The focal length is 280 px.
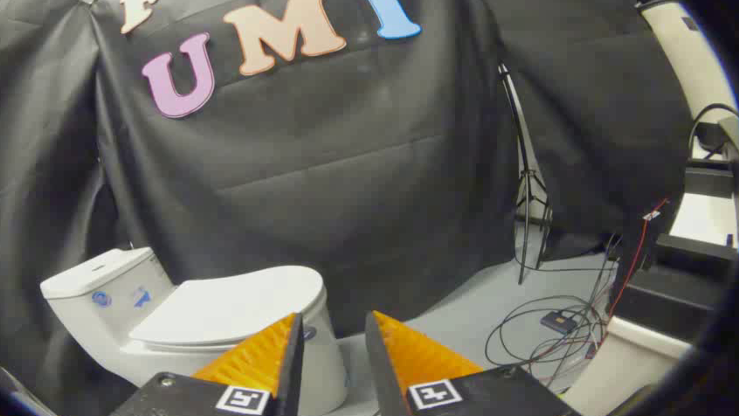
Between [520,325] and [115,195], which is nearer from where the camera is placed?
[115,195]

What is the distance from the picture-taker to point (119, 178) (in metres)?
0.63

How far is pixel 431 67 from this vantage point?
0.74 meters

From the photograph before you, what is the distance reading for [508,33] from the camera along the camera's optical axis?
2.385 feet

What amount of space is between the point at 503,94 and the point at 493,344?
0.97 metres

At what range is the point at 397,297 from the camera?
3.094ft

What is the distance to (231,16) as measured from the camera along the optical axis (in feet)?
2.03

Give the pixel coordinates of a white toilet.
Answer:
(137,345)

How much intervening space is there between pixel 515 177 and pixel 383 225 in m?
0.57

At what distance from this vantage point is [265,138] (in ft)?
2.42

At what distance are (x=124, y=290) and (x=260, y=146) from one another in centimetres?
57.3

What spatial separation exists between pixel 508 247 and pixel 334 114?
0.94m

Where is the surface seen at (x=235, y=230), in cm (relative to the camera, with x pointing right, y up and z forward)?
(-40.3, -8.3, 78.4)

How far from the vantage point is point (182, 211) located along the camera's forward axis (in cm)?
74.6

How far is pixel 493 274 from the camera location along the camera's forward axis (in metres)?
1.09

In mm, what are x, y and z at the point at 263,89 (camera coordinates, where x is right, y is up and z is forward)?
(-301, 392, 705)

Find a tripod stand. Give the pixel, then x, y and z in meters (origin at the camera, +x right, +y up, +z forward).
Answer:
[527, 196], at (0.624, 0.042, 0.981)

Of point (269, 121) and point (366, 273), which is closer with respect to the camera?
point (269, 121)
